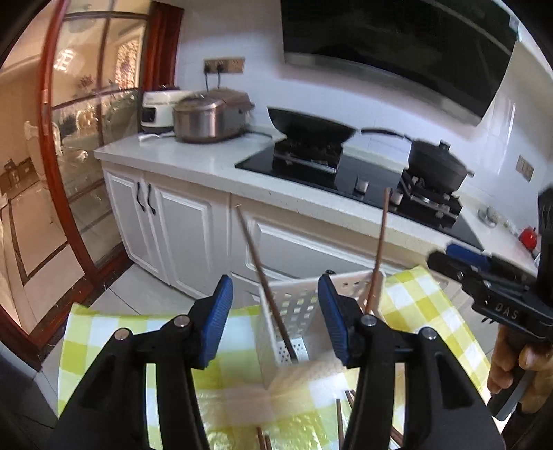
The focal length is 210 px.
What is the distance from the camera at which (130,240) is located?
3.157ft

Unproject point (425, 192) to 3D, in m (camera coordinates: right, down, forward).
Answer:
(0.475, -0.111, 0.548)

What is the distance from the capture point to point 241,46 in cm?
78.8

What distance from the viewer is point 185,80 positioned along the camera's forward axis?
0.973 metres

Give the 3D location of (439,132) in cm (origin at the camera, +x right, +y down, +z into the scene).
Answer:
(75.8, -44.0, 69.4)

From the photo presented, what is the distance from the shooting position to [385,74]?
59.4cm

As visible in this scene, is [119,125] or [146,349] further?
[119,125]

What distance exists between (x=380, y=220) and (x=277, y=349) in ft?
1.282

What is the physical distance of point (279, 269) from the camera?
0.648 m

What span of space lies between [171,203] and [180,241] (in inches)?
6.65

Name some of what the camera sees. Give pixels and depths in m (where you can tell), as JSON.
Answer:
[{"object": "white perforated utensil holder", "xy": [294, 308], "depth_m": 0.222}, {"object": "wok", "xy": [311, 125], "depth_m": 0.555}, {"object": "white counter", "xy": [194, 163], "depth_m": 0.574}, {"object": "red-framed glass door", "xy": [86, 138]}, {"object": "yellow-checked tablecloth", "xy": [415, 305], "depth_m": 0.361}]

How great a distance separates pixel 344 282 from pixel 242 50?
115.4 cm

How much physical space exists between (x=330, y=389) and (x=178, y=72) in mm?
1540

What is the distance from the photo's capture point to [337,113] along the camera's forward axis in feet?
2.767

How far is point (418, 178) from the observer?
566 mm

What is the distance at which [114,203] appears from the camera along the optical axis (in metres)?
0.842

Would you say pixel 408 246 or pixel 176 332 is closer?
pixel 176 332

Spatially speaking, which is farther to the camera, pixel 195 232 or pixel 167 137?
pixel 167 137
